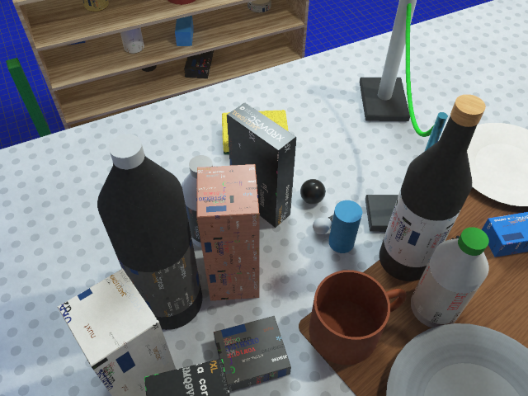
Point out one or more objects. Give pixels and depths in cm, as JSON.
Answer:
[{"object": "bulb", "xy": [322, 224], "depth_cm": 77.9}]

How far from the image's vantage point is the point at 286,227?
0.81m

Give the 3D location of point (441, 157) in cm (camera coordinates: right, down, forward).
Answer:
(19.5, -4.4, 57.8)

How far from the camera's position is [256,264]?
0.66m

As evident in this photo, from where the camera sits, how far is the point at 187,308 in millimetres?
679

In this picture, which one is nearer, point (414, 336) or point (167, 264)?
point (167, 264)

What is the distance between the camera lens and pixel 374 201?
81.5 cm

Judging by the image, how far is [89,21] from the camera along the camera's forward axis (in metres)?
1.58

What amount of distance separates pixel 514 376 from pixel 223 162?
0.53m

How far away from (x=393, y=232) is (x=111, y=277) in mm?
368

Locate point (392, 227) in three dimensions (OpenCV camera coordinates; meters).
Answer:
(0.170, 0.039, 0.696)

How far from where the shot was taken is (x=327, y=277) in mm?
658

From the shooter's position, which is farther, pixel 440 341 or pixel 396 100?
pixel 396 100

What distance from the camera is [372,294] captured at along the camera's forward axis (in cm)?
67.6

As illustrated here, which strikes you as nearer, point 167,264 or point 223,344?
point 167,264

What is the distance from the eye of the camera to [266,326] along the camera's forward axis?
0.68 meters

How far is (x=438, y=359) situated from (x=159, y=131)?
578 mm

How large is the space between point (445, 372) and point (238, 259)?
29.9 cm
